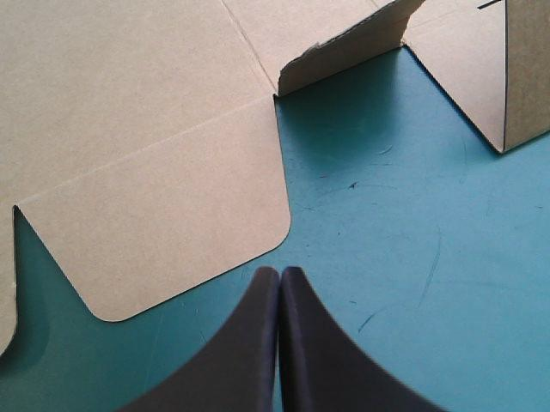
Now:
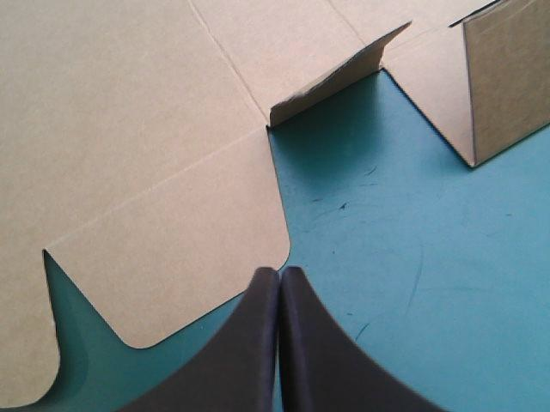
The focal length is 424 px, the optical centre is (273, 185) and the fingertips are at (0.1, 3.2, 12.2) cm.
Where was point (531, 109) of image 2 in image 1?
out of view
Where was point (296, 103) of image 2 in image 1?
[308, 68]
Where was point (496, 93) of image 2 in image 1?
[534, 68]
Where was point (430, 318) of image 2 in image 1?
[445, 312]
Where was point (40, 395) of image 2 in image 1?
out of view
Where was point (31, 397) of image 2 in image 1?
out of view
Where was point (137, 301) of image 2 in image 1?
[112, 269]
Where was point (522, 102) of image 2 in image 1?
out of view
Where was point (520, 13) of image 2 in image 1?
out of view
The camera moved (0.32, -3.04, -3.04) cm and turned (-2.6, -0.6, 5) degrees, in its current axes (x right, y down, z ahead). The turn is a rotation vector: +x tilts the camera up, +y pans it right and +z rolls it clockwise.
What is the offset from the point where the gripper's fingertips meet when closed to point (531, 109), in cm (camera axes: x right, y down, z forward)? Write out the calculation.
In image 1: out of view, so can't triangulate
Depth ≈ 27.2 cm
Right of the camera ≈ 16.3 cm
Down from the camera ≈ -4.9 cm
Offset = (right, down, depth) - fingertips = (16.3, -4.9, 27.2) - (0.1, 3.2, 12.2) = (16.2, -8.1, 15.0) cm
Between the fingers? no
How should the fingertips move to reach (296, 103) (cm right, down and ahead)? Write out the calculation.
In image 1: (308, 68)
Lens distortion: small
Without the rotation = (308, 68) rotated by (2.6, 0.6, -5) degrees = (302, 44)
Shift in y = 44 - 103 = -59 px
Pixels from centre = 44 - 185 = -141 px
Depth = (focal length * move down - pixels from centre * move ahead) / shift = (424 * (-3.04) - (-141) * (-3.04)) / (-59) = (-1288.96 - 428.64) / (-59) = -1717.6 / (-59) = 29.1 cm
Right of the camera = (x - centre x) * depth / focal length = (296 - 273) * 29.1 / 424 = 1.6 cm
Down from the camera = (y - centre y) * depth / focal length = (103 - 185) * 29.1 / 424 = -5.6 cm
Offset = (right, down, depth) - fingertips = (1.6, -5.6, 29.1) - (0.1, 3.2, 12.2) = (1.5, -8.8, 16.9) cm
Between the fingers? no
